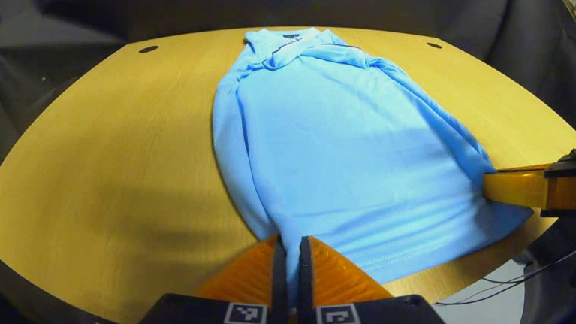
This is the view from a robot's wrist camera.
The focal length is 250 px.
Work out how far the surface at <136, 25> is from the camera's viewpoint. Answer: About 487 millimetres
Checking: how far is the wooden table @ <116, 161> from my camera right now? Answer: About 198 millimetres
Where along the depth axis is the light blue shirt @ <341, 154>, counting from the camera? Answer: About 209 millimetres
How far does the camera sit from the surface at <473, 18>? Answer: About 520 millimetres
